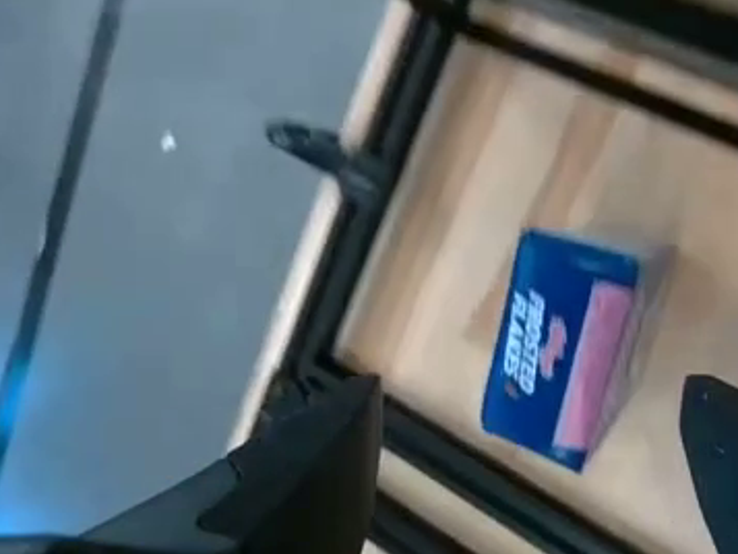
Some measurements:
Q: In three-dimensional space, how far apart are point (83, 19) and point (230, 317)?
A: about 2.7ft
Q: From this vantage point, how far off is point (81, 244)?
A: about 6.1ft
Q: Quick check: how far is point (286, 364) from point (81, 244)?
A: about 5.3ft
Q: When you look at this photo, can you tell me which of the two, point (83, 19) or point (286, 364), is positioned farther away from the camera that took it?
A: point (83, 19)
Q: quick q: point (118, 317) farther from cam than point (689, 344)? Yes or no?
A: yes
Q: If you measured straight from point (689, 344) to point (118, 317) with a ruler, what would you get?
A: about 5.6ft
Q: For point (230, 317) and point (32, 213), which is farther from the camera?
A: point (32, 213)
